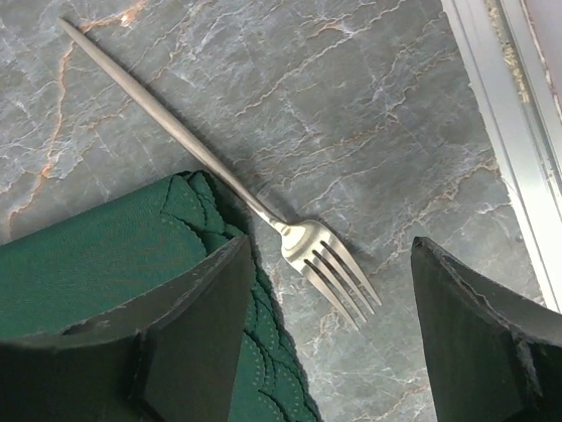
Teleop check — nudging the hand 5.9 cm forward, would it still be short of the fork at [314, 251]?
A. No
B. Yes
A.
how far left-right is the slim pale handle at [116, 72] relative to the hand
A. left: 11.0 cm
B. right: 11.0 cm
A.
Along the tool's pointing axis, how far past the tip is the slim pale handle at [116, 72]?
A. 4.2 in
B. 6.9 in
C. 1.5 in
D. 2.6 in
A.
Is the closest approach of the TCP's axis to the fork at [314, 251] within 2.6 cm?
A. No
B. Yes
A.
